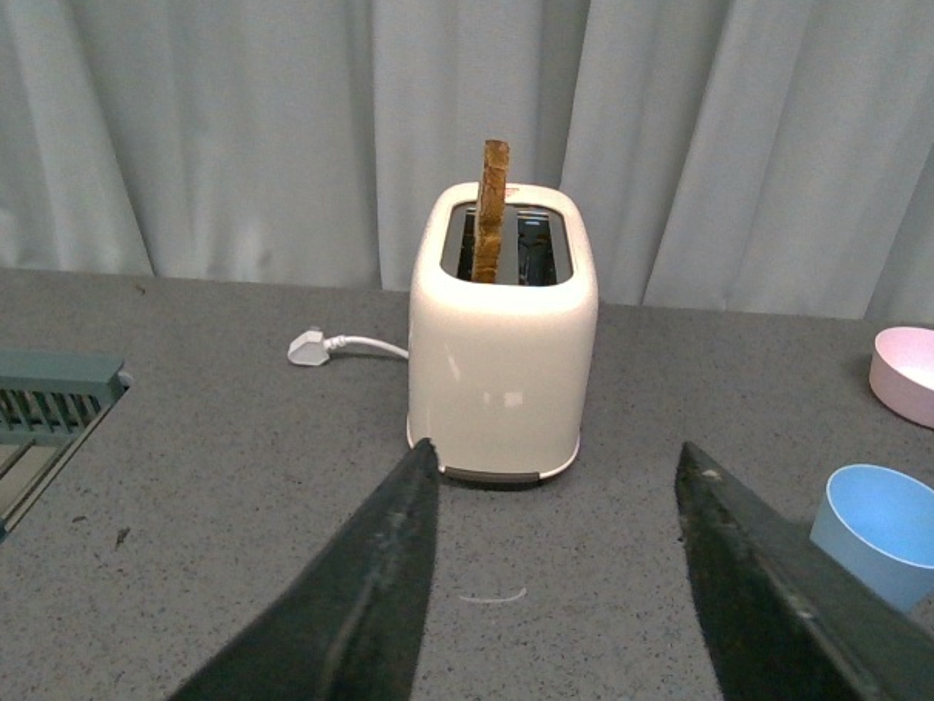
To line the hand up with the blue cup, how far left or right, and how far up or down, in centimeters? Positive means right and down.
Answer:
(+24.8, +23.3)
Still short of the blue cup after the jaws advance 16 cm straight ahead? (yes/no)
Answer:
yes
